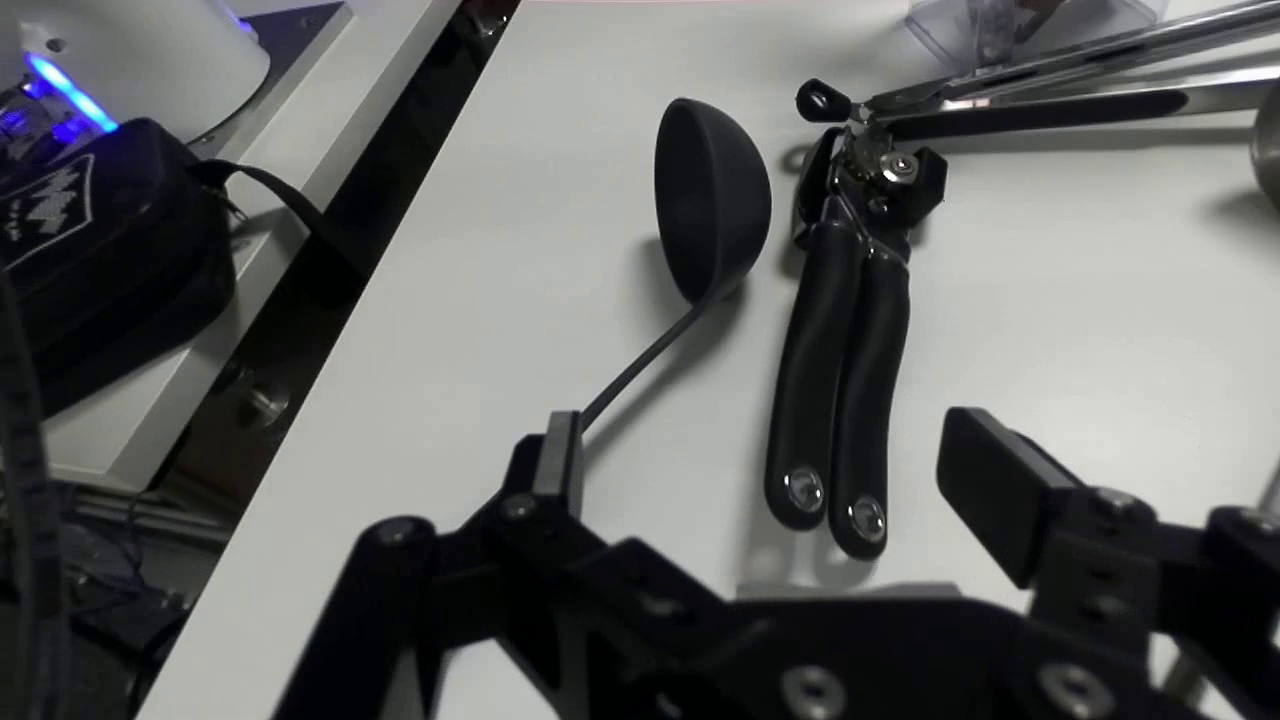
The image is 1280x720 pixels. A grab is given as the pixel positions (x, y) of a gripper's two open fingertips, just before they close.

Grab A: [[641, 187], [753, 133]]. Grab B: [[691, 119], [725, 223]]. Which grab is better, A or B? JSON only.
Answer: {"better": "A", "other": "slips"}

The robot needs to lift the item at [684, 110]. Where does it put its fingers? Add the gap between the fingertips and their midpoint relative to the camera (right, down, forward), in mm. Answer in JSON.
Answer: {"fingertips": [[626, 197], [789, 137]], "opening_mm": 75, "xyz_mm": [34, -83, 298]}

